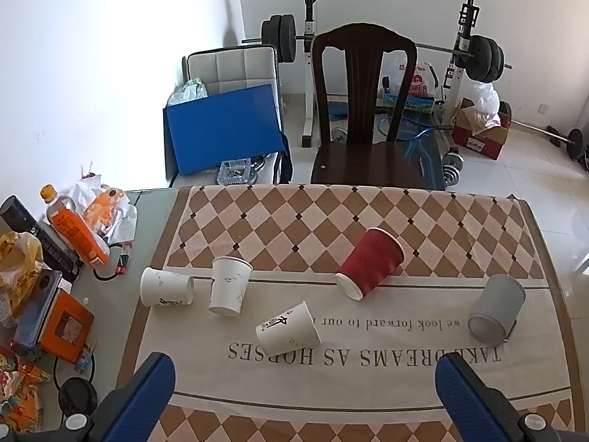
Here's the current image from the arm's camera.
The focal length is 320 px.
Q: So how far away from us is the red paper cup at pixel (376, 255) in this picture? Answer in a sentence.
A: From the viewpoint of this photo, the red paper cup at pixel (376, 255) is 527 mm away.
Q: Do you know how wide the red paper cup at pixel (376, 255) is? Answer in a sentence.
A: Width-wise, the red paper cup at pixel (376, 255) comes in at 74 mm.
Q: Let me know the length of the red paper cup at pixel (376, 255). Answer in a sentence.
A: The estimated length of the red paper cup at pixel (376, 255) is 128 mm.
Q: Estimate the distance from the camera to the orange bottle at pixel (69, 225). Answer in a sentence.
A: The estimated depth of the orange bottle at pixel (69, 225) from the camera is 497 mm.
